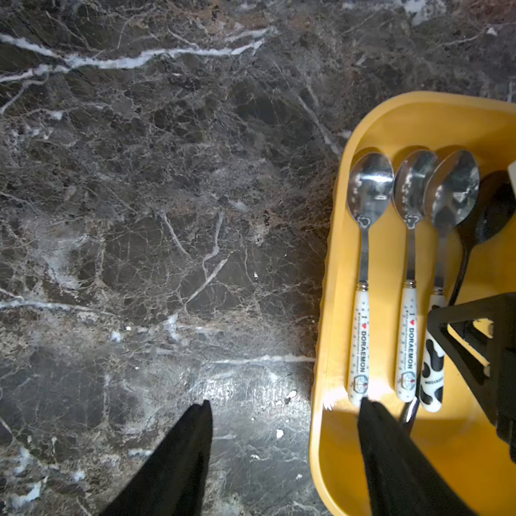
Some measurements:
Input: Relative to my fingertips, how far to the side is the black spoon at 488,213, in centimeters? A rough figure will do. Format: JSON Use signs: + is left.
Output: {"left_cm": -15}
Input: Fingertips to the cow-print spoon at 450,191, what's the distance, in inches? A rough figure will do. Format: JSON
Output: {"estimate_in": 7}
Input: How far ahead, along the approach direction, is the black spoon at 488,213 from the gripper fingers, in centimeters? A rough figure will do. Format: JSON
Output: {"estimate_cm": 14}
